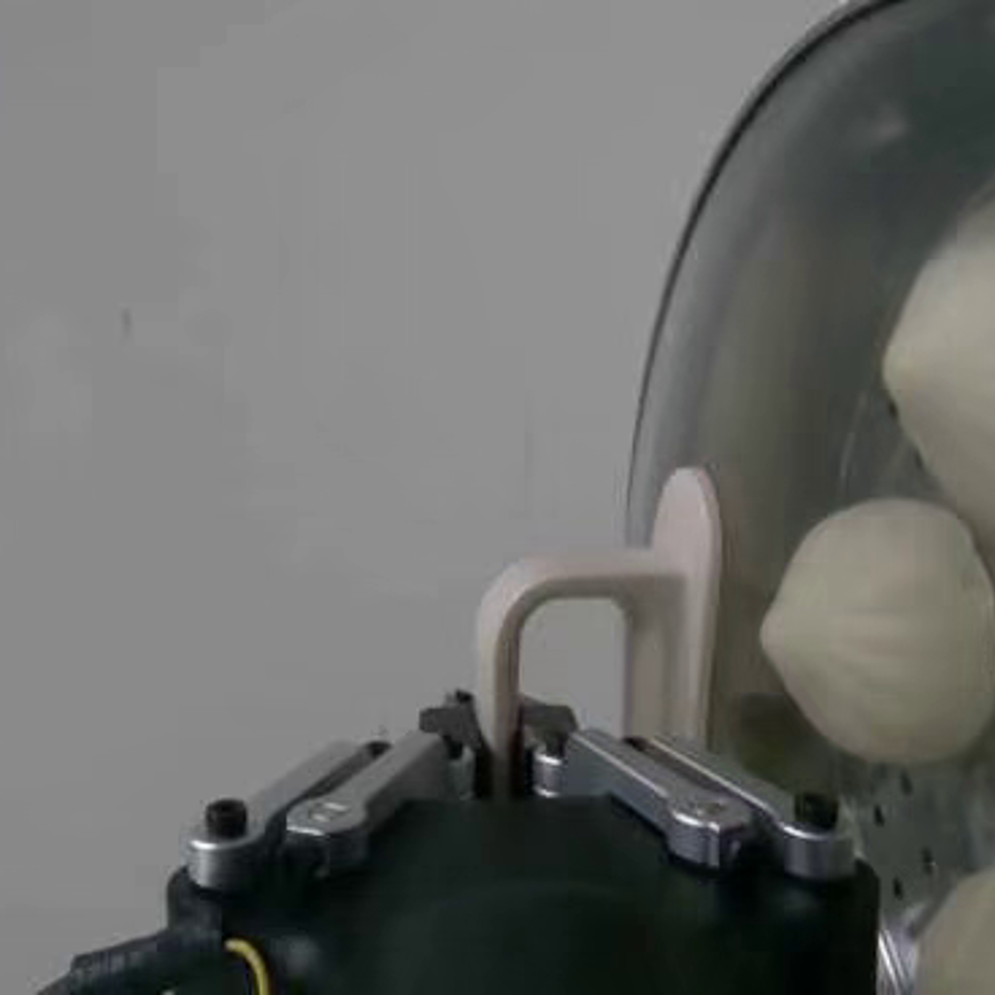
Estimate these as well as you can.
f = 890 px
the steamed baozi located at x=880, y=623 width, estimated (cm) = 6
